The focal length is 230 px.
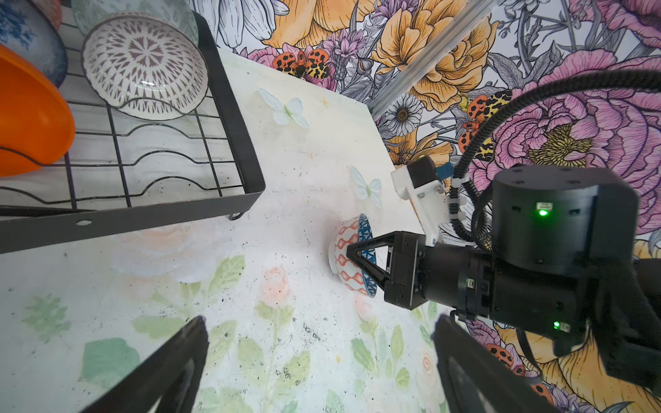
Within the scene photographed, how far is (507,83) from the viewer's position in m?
0.543

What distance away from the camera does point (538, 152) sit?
19.89 inches

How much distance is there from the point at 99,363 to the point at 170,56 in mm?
308

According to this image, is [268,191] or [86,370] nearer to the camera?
[86,370]

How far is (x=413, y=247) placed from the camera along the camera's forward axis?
0.219 meters

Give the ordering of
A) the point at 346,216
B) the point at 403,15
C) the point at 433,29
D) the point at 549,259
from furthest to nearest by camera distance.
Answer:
the point at 433,29, the point at 403,15, the point at 346,216, the point at 549,259

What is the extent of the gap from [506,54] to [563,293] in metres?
0.599

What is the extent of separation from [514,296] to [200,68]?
1.269 ft

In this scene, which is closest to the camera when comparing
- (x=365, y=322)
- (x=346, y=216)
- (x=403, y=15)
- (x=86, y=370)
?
(x=86, y=370)

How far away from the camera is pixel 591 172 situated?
0.514ft

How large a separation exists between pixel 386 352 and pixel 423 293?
0.658 feet

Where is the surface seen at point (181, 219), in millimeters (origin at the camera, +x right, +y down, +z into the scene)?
(-147, 19, 241)

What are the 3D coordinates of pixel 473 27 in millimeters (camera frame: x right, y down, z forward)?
(381, -410, 586)

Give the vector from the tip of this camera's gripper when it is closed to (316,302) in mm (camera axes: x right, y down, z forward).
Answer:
(-10, 88, 239)

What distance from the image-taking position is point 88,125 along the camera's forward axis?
0.238 m

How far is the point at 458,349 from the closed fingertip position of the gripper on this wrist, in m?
0.050

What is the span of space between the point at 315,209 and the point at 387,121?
50.8 cm

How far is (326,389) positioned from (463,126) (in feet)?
2.081

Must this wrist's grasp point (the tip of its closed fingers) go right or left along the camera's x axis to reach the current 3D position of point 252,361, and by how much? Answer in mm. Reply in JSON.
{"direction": "left", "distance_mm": 79}

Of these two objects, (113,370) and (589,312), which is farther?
(113,370)

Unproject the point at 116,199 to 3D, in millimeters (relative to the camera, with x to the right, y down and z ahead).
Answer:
(-202, 0, 227)

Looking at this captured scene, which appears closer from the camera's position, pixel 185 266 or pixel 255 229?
pixel 185 266

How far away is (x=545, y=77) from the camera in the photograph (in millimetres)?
493

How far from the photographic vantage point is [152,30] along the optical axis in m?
0.244

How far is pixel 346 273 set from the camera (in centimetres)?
32.4

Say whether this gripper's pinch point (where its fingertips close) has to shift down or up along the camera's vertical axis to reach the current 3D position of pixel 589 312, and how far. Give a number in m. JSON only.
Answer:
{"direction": "down", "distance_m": 0.022}

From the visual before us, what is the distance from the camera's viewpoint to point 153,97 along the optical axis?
0.954ft
